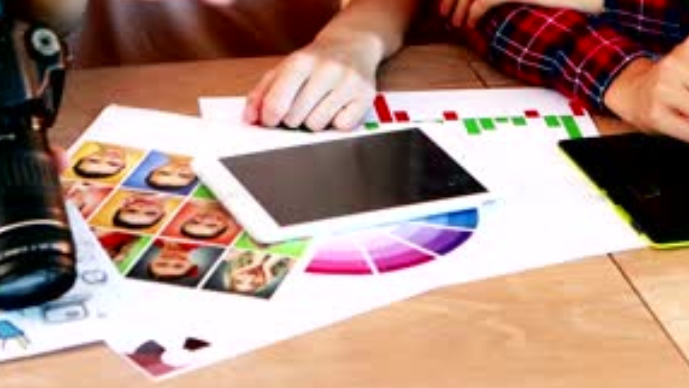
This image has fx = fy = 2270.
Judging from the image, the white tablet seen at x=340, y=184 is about 0.2 metres long.
